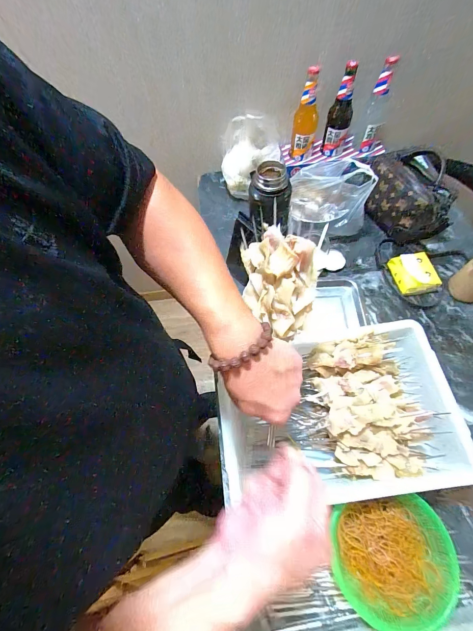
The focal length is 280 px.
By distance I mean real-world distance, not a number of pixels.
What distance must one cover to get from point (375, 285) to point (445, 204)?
24.7 centimetres

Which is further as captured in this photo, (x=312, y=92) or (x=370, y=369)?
(x=312, y=92)

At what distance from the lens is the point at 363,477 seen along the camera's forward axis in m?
0.487

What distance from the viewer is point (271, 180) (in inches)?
21.06

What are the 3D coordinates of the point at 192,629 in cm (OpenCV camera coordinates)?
(-3.4, 24.8, 22.8)

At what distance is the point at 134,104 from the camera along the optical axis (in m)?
0.754

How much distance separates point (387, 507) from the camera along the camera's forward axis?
1.648 ft

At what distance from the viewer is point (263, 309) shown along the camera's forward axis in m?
0.364

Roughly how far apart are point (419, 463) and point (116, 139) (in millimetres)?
608

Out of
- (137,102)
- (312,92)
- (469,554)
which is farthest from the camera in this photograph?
(137,102)

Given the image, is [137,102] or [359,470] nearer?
[359,470]

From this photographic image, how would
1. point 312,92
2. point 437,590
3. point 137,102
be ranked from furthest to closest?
point 137,102 → point 312,92 → point 437,590

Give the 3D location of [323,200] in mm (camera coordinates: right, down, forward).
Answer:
(221, -291, 710)

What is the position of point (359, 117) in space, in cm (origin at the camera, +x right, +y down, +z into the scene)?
(32.8, -52.7, 74.6)

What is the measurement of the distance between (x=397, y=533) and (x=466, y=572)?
12.7 centimetres

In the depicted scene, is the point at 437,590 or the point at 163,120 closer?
the point at 437,590

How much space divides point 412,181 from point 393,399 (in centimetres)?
51.7

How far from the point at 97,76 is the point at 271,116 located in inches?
17.94

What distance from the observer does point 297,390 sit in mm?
340

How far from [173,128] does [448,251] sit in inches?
31.80

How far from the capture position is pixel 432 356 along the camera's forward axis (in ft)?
1.729

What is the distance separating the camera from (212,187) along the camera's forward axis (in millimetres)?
911

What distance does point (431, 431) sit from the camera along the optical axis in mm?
482
